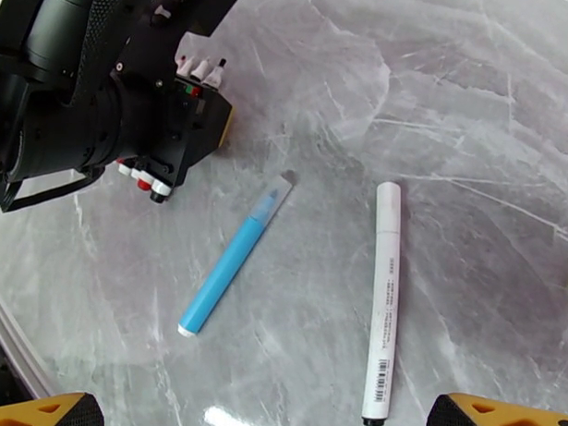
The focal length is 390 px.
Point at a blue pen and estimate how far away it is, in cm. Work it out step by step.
Pixel: (247, 238)
Endpoints: (184, 334), (285, 178)
Span in pixels = √((285 − 184)² + (334 − 178)²) = 186 px
Physical span ≈ 13.3 cm
Distance = focal length × physical span ÷ span in pixels = 390 × 13.3 ÷ 186 = 27.9 cm
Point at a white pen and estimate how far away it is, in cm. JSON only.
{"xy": [382, 342], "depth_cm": 20.4}
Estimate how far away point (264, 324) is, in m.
0.259
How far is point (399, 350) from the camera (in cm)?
21.2
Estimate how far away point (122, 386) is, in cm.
30.2
